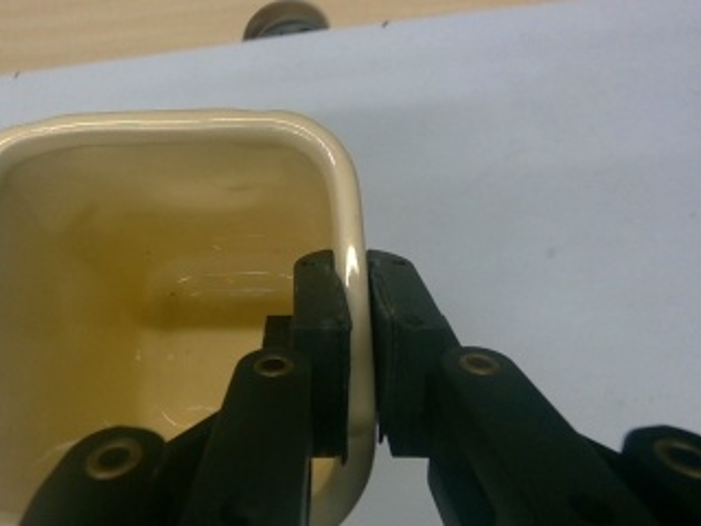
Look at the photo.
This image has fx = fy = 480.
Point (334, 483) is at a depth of 8 centimeters.
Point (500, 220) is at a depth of 22 centimeters.
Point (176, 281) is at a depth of 18 centimeters.
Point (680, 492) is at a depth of 5 centimeters.
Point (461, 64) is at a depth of 23 centimeters.
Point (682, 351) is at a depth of 21 centimeters.
